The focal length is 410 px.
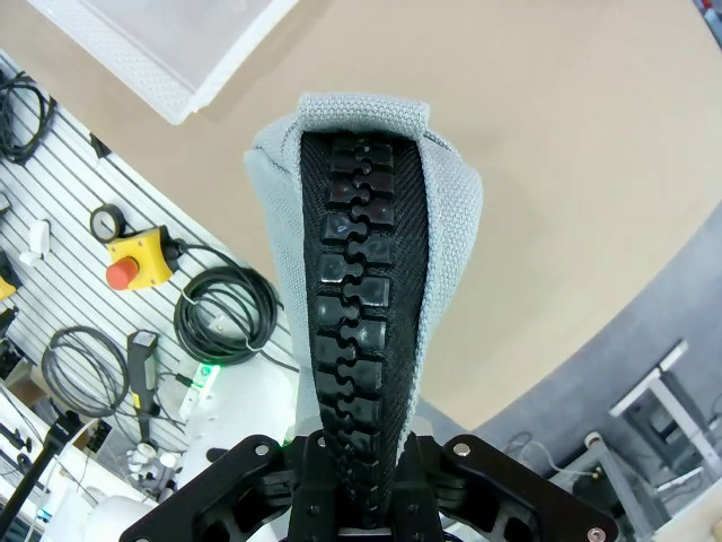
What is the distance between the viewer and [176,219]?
544mm

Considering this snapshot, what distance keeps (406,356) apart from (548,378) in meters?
1.828

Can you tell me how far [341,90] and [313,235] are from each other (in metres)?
0.322

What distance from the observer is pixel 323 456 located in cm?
9.7

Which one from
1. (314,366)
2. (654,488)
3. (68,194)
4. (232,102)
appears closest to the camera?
(314,366)

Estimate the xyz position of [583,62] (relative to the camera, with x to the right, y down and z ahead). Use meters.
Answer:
(0.222, -0.216, 0.326)

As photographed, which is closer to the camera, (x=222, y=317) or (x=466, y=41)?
(x=466, y=41)

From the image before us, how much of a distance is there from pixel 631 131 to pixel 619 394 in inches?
71.75

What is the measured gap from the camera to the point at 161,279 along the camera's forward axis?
52.3cm

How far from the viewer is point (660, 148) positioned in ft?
1.175

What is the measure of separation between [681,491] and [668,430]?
4.198 ft

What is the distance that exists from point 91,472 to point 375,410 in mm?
897

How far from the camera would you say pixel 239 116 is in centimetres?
35.8

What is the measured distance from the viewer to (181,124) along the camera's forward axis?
0.360 m

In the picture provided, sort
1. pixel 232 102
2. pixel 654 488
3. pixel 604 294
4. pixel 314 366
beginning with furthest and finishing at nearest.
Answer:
pixel 654 488
pixel 604 294
pixel 232 102
pixel 314 366

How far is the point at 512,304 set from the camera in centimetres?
44.1

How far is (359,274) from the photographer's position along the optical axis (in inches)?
2.74

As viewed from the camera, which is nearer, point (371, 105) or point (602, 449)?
point (371, 105)

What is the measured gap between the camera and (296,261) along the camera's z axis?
3.58 inches

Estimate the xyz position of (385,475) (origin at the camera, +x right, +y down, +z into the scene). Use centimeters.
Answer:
(0.5, 4.1, 8.0)

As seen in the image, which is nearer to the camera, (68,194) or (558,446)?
(68,194)

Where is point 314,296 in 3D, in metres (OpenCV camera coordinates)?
(-0.008, 0.003, 0.072)

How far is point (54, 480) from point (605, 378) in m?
2.090
